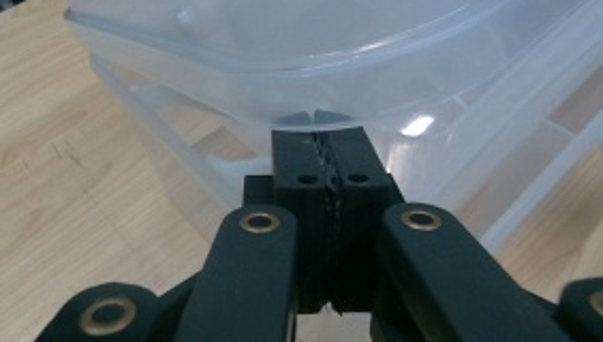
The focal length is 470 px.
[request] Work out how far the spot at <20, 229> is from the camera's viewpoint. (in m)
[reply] 0.263 m
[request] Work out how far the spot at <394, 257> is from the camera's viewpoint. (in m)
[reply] 0.076 m
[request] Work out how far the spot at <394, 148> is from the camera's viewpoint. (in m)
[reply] 0.147 m
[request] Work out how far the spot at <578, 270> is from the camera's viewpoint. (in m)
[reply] 0.238 m
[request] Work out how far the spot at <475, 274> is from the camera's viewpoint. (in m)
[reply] 0.067 m
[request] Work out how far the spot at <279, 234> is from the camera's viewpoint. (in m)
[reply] 0.076 m
